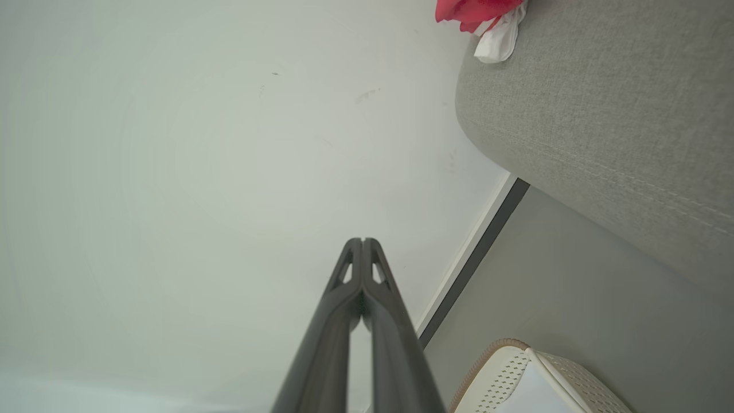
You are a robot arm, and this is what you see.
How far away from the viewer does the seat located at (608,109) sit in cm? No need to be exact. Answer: 17
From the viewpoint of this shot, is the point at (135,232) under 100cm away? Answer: Yes
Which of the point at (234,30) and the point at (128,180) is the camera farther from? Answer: point at (128,180)
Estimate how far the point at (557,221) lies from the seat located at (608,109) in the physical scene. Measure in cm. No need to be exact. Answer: 47
